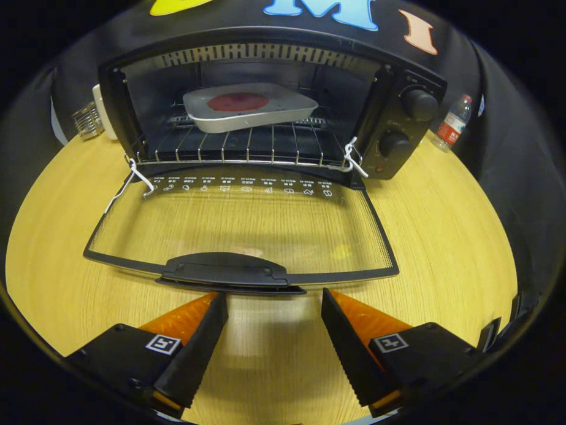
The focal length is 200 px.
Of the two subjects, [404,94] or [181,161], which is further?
[181,161]

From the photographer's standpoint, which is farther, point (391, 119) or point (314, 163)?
point (314, 163)

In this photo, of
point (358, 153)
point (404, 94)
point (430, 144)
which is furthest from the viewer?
point (430, 144)

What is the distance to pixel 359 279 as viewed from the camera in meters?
0.142

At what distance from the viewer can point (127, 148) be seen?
16.4 cm

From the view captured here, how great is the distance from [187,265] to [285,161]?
15.2cm

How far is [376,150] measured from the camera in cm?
18.9

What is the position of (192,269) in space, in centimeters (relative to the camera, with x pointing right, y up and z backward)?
(-6.7, -4.9, -13.0)

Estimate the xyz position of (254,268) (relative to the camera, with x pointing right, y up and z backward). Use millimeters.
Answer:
(-20, -46, -138)

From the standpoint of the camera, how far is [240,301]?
0.151 meters

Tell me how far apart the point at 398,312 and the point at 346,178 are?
18.1 centimetres

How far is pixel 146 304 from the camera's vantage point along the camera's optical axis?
13.0 cm

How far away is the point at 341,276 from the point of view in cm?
14.3

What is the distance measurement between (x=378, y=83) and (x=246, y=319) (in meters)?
0.266

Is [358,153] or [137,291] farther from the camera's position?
[358,153]

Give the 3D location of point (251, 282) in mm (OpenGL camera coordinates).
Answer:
(-22, -56, -129)

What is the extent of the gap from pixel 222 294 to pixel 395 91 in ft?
0.831

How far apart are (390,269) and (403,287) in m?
0.054

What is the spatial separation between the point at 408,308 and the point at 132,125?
1.232 feet

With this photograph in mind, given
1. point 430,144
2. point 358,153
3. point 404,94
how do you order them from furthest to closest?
1. point 430,144
2. point 358,153
3. point 404,94

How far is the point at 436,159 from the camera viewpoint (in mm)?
361

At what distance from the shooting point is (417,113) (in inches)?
5.10

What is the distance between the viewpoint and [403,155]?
0.186m
